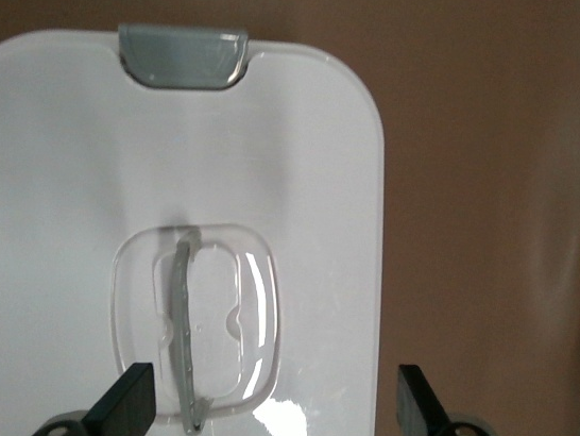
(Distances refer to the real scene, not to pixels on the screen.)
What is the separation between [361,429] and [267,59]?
0.830 feet

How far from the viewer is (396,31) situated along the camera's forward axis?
0.403 meters

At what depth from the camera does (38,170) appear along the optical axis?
0.216 meters

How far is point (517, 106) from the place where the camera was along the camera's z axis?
44.5 centimetres

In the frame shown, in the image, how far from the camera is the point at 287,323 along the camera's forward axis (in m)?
0.262

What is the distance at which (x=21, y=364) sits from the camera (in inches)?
9.12

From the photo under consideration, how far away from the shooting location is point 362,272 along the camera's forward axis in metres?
0.266

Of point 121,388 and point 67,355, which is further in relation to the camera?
point 67,355

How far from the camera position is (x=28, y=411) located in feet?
0.777

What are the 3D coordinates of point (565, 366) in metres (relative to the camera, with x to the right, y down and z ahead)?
(0.360, 0.193, 0.516)

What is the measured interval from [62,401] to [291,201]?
17.9cm

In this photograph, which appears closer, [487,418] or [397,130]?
[397,130]

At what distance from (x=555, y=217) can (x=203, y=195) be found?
43.4 cm

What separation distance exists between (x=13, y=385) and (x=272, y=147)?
0.656 feet

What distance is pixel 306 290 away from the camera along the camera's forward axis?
0.856 feet

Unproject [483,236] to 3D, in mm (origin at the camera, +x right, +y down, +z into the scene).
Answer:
(220, 21, 458)

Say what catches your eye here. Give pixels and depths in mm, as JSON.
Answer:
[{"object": "lid", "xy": [299, 163], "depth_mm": 245}, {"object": "thin handle", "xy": [184, 342], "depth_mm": 247}]
